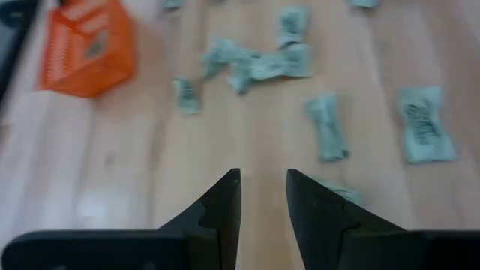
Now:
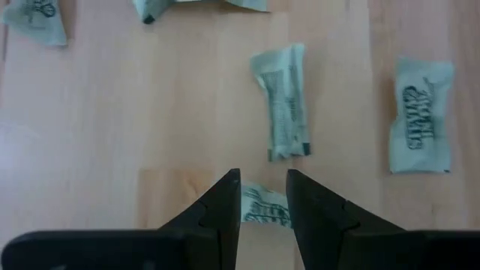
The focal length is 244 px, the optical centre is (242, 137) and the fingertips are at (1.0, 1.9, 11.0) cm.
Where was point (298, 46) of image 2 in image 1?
[331, 93]
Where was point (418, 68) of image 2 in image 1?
[414, 93]
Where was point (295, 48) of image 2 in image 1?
[329, 94]
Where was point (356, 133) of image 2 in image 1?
[379, 140]
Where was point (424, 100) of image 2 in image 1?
[423, 112]
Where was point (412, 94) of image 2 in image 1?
[413, 109]
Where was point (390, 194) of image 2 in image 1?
[412, 178]
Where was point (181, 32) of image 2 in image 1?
[261, 96]
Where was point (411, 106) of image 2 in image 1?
[414, 117]
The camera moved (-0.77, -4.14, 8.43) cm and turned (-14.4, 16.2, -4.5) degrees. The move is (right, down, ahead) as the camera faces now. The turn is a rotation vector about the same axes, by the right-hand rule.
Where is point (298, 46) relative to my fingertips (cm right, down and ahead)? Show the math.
Match in image 1: (331, 93)
Lens distortion: small
Corrected for the turn = (331, 93) rotated by (14.4, -16.2, 4.5) degrees = (267, 35)
Disparity in x = 267 − 298 = -31 px
Pixels from centre = 267 − 242 = 25 px
Depth = (focal length × move right − pixels from centre × move ahead) / disparity = (244 × (-0.77) − 25 × 8.43) / (-31) = (-187.88 − 210.75) / (-31) = -398.63 / (-31) = 12.9 cm
Right of the camera = (x − centre x) × depth / focal length = (298 − 242) × 12.9 / 244 = 3.0 cm
Down from the camera = (y − centre y) × depth / focal length = (46 − 137) × 12.9 / 244 = -4.8 cm
From the fingertips = (right, down, depth) − fingertips = (3.0, -4.8, 12.9) − (1.0, 1.9, 11.0) = (2.0, -6.7, 1.9) cm
Between the fingers? no
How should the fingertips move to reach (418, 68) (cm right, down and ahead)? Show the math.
Match in image 1: (414, 93)
Lens distortion: small
Corrected for the turn = (414, 93) rotated by (14.4, -16.2, 4.5) degrees = (338, 47)
Disparity in x = 338 − 418 = -80 px
Pixels from centre = 338 − 242 = 96 px
Depth = (focal length × move right − pixels from centre × move ahead) / disparity = (244 × (-0.77) − 96 × 8.43) / (-80) = (-187.88 − 809.28) / (-80) = -997.16 / (-80) = 12.5 cm
Right of the camera ≈ 9.2 cm
Down from the camera ≈ -3.6 cm
From the fingertips = (right, down, depth) − fingertips = (9.2, -3.6, 12.5) − (1.0, 1.9, 11.0) = (8.2, -5.5, 1.5) cm
Between the fingers? no
